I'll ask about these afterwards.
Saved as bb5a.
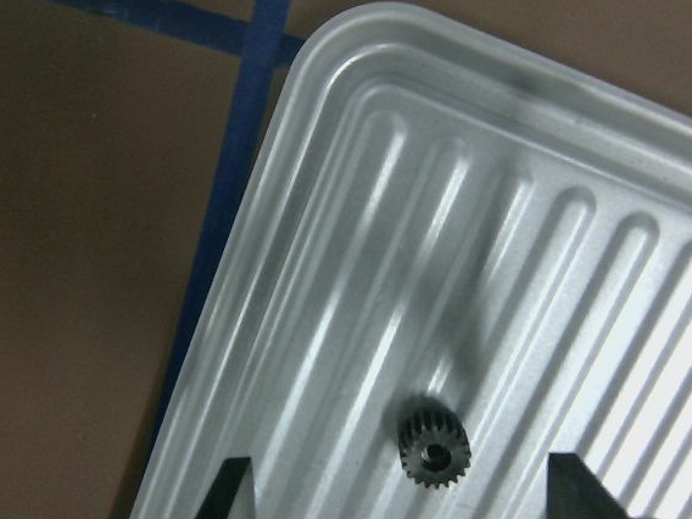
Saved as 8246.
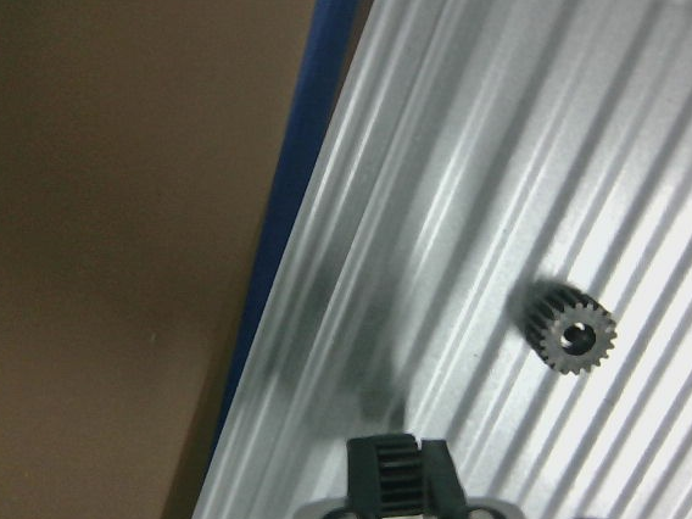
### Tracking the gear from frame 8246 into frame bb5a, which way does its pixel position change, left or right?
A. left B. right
A

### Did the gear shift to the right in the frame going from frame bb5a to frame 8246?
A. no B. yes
B

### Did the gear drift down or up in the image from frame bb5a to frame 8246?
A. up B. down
A

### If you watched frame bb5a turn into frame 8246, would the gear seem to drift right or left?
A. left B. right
B

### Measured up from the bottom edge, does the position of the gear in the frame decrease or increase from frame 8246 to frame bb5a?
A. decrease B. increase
A

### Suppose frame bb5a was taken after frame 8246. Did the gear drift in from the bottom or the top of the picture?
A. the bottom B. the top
B

